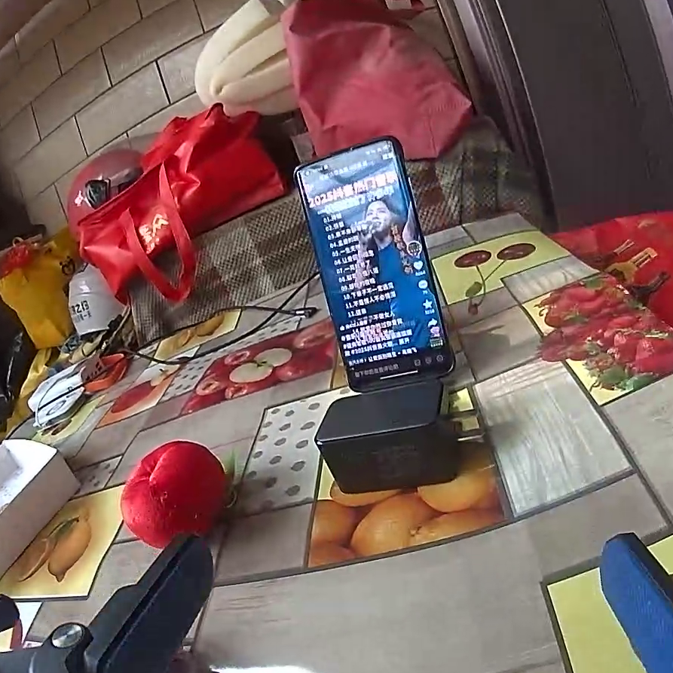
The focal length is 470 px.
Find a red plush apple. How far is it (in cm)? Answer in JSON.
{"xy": [175, 494], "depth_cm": 22.0}
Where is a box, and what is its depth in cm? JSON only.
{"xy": [32, 500], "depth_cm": 30.0}
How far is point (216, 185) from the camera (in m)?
0.645
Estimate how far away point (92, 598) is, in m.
0.222
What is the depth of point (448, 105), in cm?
54.7
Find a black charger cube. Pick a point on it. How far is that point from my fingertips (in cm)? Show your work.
Where the fingertips would meet: at (409, 529), depth ≈ 12.9 cm
Black charger cube: at (380, 438), depth ≈ 22.0 cm
Ahead = object depth - fingertip depth = 22.0 - 12.9 = 9.1 cm
Right of the fingertips ≈ -1.3 cm
Down from the fingertips ≈ -1.9 cm
Distance = √(ahead² + right² + down²) = √(9.1² + (-1.3)² + (-1.9)²) = 9.4 cm
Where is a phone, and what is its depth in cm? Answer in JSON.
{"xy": [375, 269], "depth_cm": 28.6}
